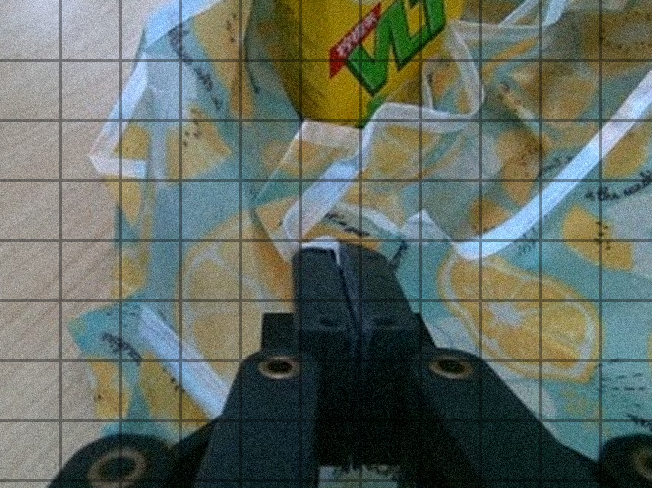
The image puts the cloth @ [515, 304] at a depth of 177 mm.
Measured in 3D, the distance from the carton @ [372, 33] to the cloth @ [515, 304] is 111 mm.
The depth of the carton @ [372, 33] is 193 mm.
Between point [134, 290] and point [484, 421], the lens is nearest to point [484, 421].
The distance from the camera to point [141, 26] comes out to 311 mm.
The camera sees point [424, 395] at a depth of 68 mm.
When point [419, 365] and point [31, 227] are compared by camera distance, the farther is point [31, 227].
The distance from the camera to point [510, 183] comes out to 213 mm.
